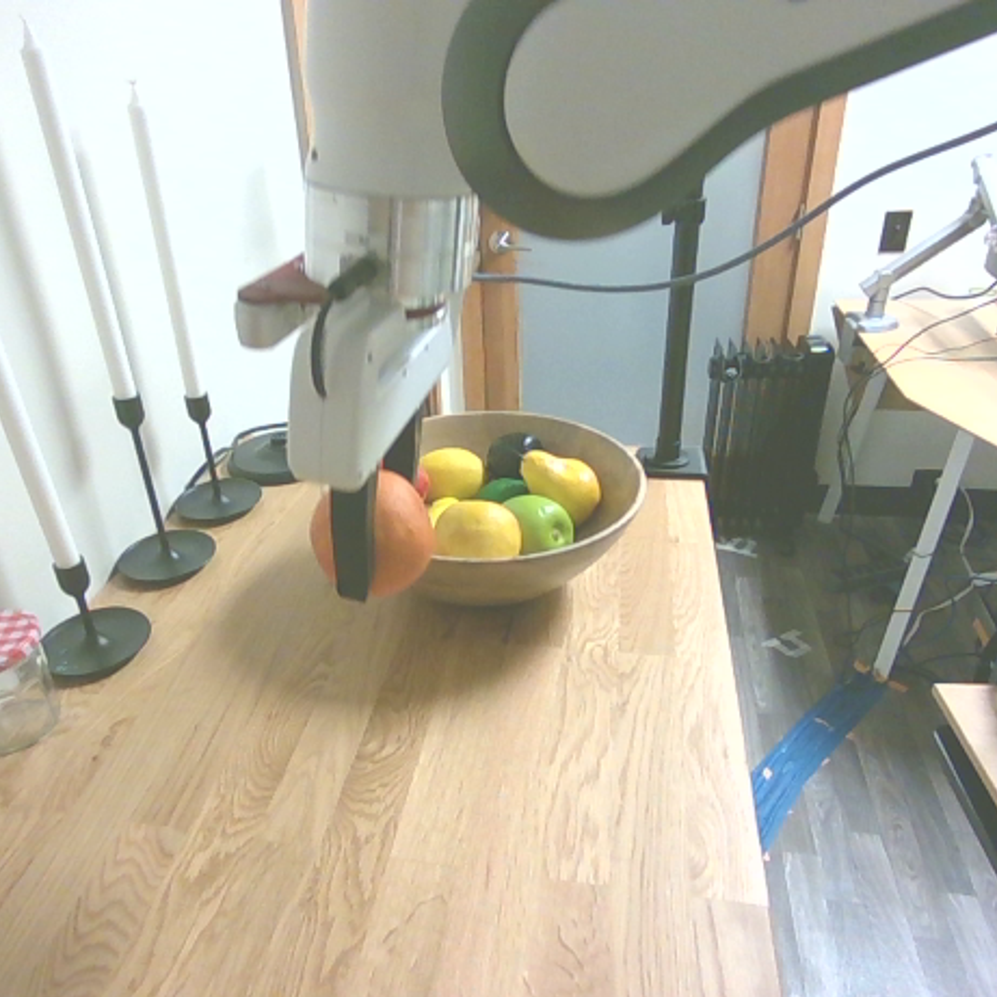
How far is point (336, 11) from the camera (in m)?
0.355
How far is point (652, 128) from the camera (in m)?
0.280
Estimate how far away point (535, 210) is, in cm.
30.9
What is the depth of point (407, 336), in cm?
44.3
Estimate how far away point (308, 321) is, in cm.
37.8
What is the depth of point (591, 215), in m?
0.304
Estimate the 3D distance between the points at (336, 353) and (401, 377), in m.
0.071
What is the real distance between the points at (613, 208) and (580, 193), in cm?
1.4
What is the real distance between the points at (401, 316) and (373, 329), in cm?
4.1
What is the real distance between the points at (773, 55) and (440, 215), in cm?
15.9
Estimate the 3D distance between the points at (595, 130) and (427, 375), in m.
0.223
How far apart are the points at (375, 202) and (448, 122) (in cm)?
7.9
